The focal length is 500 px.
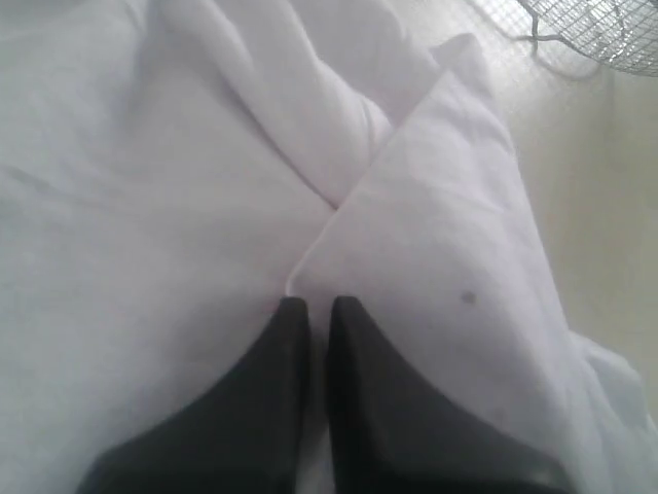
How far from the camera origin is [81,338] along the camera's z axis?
0.108 metres

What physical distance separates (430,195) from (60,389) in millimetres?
113

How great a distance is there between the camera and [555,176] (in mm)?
231

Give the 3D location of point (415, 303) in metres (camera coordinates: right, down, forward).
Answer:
(0.026, 0.023, 0.148)

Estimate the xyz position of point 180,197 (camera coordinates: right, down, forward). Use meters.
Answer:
(-0.038, -0.007, 0.130)

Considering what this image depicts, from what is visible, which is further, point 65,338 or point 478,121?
point 478,121

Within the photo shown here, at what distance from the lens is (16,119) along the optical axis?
0.392 ft

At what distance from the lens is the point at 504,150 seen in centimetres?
19.0

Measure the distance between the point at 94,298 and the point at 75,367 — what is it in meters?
0.015

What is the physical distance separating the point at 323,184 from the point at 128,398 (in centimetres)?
8.0

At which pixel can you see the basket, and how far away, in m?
(576, 31), 0.284 m

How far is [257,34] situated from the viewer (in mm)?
155

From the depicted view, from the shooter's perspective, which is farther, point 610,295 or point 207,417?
point 610,295

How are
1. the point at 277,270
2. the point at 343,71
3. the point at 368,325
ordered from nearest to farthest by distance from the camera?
the point at 368,325, the point at 277,270, the point at 343,71

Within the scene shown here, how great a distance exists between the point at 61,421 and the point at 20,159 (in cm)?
5.9

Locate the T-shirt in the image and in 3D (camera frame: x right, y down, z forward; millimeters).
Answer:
(155, 206), at (-43, -4, 127)

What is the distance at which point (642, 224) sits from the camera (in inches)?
9.69

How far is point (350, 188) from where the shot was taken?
158 millimetres

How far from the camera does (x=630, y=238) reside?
0.778 ft
